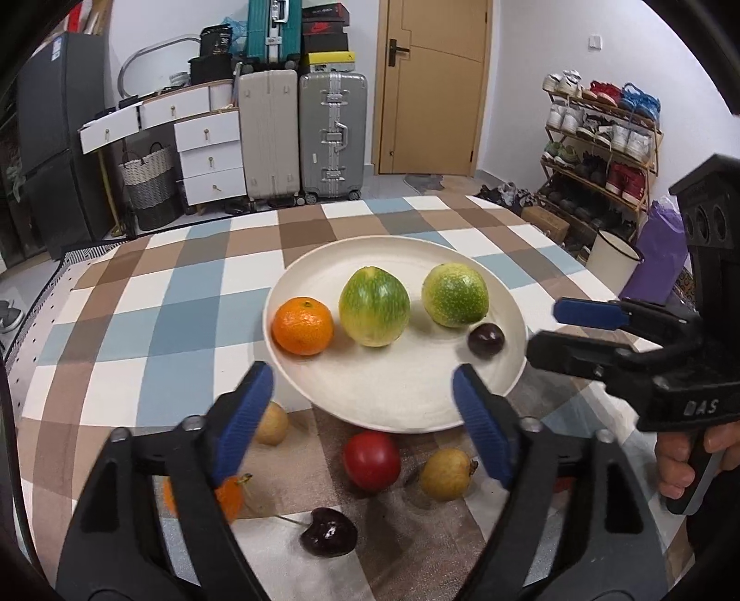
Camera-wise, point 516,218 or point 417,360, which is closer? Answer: Point 417,360.
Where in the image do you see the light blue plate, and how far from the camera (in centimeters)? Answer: No light blue plate in this image.
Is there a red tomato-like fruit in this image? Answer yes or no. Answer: Yes.
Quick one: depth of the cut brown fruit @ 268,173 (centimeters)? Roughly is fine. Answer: Can't see any cut brown fruit.
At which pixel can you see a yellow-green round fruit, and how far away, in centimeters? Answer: 375,308, 20 centimetres
